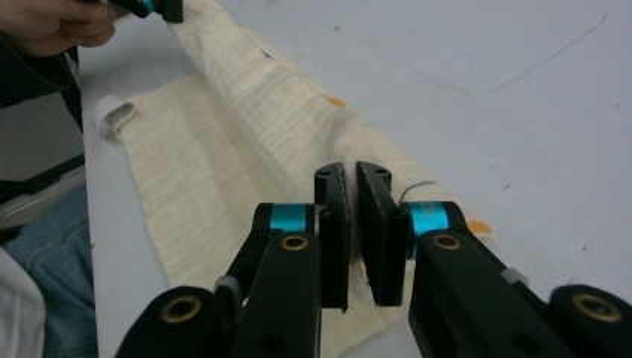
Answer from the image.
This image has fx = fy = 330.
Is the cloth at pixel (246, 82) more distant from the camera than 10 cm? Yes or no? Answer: yes
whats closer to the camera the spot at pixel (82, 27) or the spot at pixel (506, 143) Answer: the spot at pixel (506, 143)
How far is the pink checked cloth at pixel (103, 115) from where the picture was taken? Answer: not in the image
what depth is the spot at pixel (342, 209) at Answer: approx. 8.1 cm
